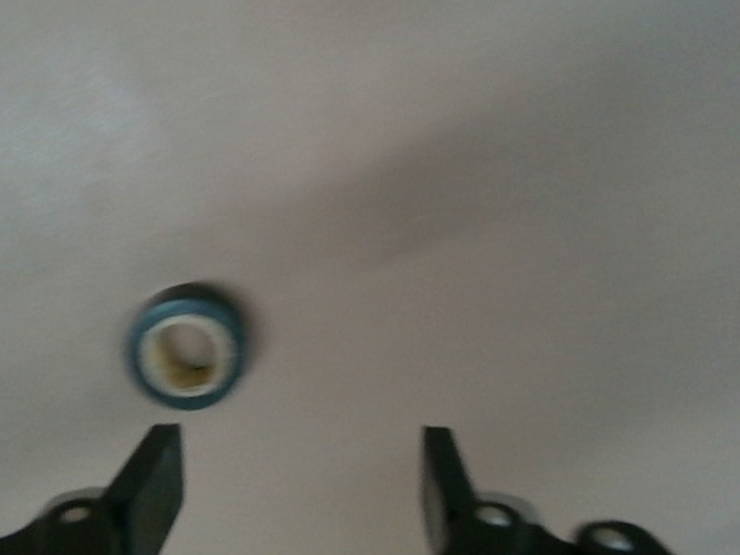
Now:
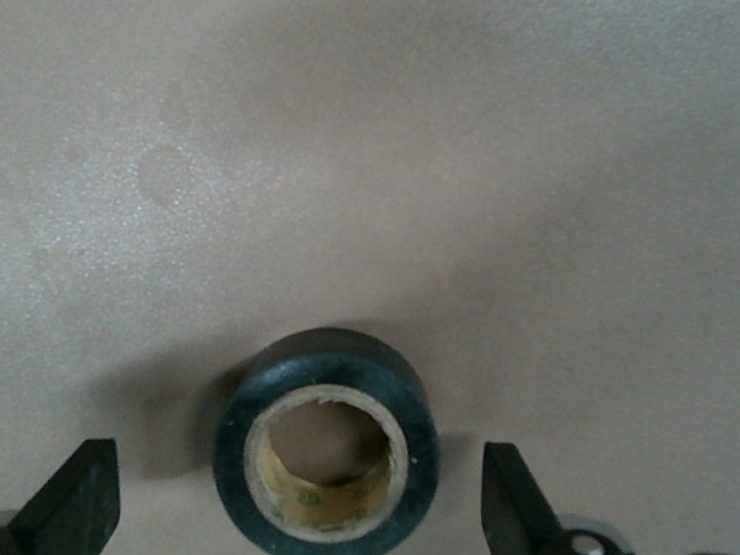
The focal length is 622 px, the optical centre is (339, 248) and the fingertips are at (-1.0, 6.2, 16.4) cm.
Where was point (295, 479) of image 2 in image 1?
[170, 363]
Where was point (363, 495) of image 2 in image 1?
[207, 372]
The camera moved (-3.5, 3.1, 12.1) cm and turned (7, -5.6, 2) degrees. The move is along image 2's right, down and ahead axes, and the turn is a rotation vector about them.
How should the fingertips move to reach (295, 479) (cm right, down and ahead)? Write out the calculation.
In image 1: (170, 363)
Lens distortion: small
With the camera's turn undone = (170, 363) rotated by (-7, 5.6, -2) degrees = (235, 445)
Parallax in x = 235 - 295 = -60 px
Pixels from centre = 235 - 339 = -104 px
Depth = (focal length * move right - pixels from centre * move ahead) / parallax = (622 * (-3.5) - (-104) * 12.1) / (-60) = (-2177 - (-1258.4)) / (-60) = -918.6 / (-60) = 15.3 cm
Right of the camera = (x - centre x) * depth / focal length = (295 - 339) * 15.3 / 622 = -1.1 cm
Down from the camera = (y - centre y) * depth / focal length = (479 - 248) * 15.3 / 622 = 5.7 cm
From the fingertips = (right, down, depth) - fingertips = (-1.1, 5.7, 15.3) - (-1.0, 6.2, 16.4) = (-0.1, -0.5, -1.1) cm
Between the fingers? yes
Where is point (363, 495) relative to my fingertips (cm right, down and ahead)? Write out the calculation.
In image 1: (207, 372)
Lens distortion: small
With the camera's turn undone = (207, 372) rotated by (-7, 5.6, -2) degrees = (272, 454)
Parallax in x = 272 - 363 = -91 px
Pixels from centre = 272 - 339 = -67 px
Depth = (focal length * move right - pixels from centre * move ahead) / parallax = (622 * (-3.5) - (-67) * 12.1) / (-91) = (-2177 - (-810.7)) / (-91) = -1366.3 / (-91) = 15.0 cm
Right of the camera = (x - centre x) * depth / focal length = (363 - 339) * 15.0 / 622 = 0.6 cm
Down from the camera = (y - centre y) * depth / focal length = (495 - 248) * 15.0 / 622 = 6.0 cm
From the fingertips = (right, down, depth) - fingertips = (0.6, 6.0, 15.0) - (-1.0, 6.2, 16.4) = (1.6, -0.2, -1.4) cm
Between the fingers? yes
